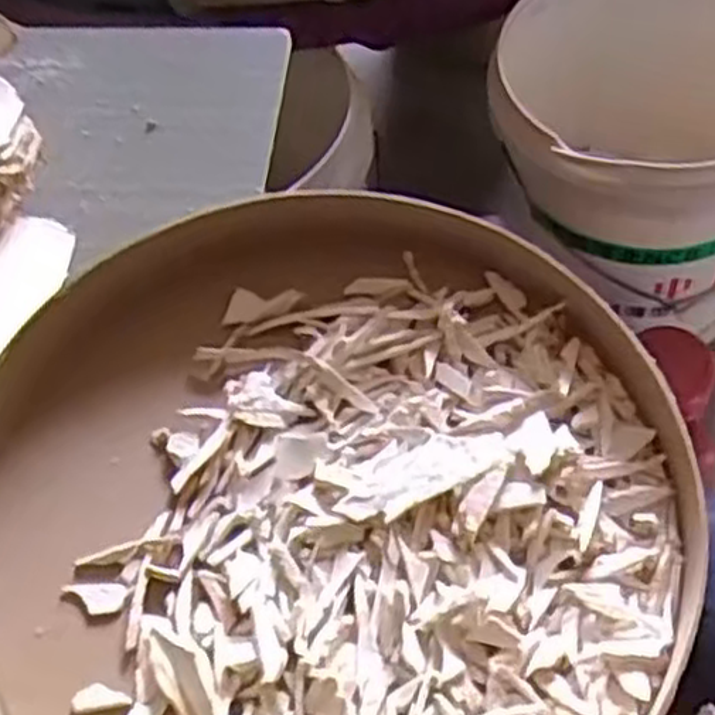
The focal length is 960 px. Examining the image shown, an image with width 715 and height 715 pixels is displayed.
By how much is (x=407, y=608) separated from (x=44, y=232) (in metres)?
0.285

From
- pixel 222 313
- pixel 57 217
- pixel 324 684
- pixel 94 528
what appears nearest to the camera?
pixel 324 684

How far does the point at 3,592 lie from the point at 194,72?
32.4cm

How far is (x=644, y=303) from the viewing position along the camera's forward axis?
0.911m

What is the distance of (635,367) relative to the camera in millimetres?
446

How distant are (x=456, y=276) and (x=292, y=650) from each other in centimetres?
20.4

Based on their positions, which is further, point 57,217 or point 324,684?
point 57,217

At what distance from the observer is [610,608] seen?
398 millimetres

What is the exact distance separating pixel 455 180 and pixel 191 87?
2.022 feet

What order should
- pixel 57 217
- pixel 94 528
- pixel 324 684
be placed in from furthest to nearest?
pixel 57 217, pixel 94 528, pixel 324 684

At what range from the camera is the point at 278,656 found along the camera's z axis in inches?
15.44

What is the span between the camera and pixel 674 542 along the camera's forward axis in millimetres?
415

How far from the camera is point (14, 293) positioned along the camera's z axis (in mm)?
515

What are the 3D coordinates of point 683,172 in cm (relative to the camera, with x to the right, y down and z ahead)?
(26.0, -14.8, 74.3)

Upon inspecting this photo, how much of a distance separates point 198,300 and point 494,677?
0.226 metres

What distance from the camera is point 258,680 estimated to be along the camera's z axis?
1.279 feet

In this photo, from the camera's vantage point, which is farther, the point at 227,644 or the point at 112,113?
the point at 112,113

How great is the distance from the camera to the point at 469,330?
18.45 inches

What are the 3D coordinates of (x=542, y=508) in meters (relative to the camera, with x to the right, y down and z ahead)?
(0.082, 0.066, 0.424)

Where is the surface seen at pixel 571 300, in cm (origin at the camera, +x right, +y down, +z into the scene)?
(10.6, -2.8, 46.9)

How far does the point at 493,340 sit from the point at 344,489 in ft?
0.343

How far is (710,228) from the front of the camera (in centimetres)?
80.4

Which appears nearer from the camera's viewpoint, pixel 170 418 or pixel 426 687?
pixel 426 687
